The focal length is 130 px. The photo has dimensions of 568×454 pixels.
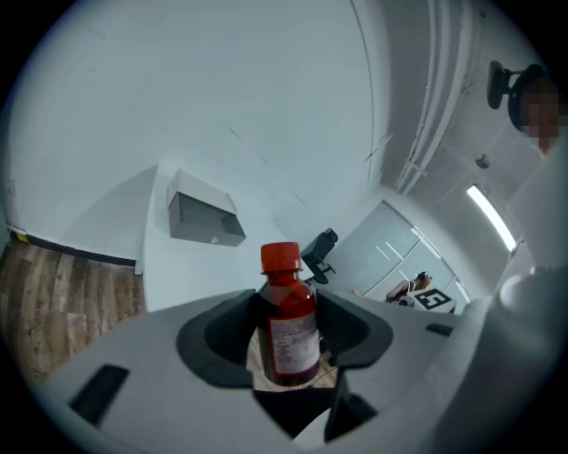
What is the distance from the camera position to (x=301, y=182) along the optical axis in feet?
3.09

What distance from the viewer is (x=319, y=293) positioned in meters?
0.09

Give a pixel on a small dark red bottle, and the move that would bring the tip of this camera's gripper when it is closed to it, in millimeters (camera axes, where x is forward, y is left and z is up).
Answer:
(288, 329), offset (-36, 6, -14)

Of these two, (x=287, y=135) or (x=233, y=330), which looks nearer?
(x=233, y=330)

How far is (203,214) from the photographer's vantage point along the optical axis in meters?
0.38

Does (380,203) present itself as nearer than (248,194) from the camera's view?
No

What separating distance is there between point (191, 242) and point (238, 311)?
0.950 ft

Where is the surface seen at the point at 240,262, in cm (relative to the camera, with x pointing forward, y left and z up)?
(37.5, 13.6, -10.9)

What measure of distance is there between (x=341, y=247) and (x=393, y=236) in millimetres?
929

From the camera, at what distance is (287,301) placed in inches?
3.13

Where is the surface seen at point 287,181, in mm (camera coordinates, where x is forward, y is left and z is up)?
(865, -11, 300)

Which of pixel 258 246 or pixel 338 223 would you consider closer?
pixel 258 246

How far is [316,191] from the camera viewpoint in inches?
45.13

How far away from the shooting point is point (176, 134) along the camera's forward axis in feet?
1.11

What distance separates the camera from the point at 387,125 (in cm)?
99.4

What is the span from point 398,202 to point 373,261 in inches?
44.36

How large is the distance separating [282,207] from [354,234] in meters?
1.72

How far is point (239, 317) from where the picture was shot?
0.07m
